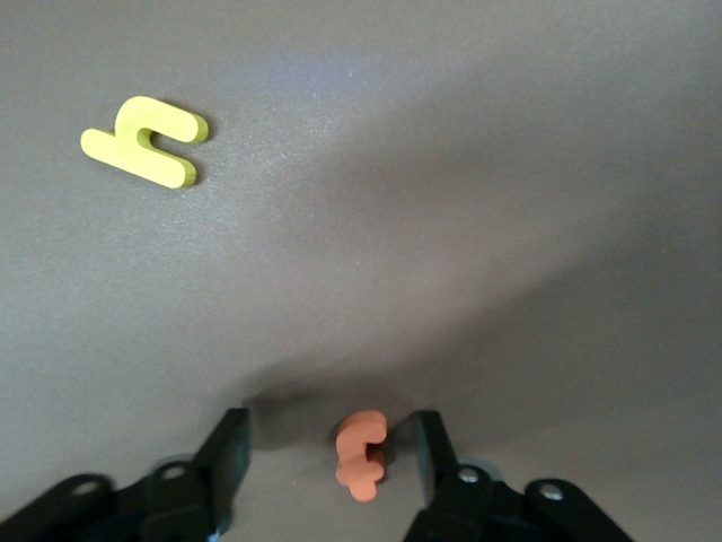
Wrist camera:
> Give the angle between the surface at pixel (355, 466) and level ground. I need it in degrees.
roughly 1°
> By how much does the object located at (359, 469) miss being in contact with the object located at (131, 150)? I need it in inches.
roughly 3.6 in
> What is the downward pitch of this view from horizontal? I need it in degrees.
roughly 76°
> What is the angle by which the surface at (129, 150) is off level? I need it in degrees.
roughly 0°
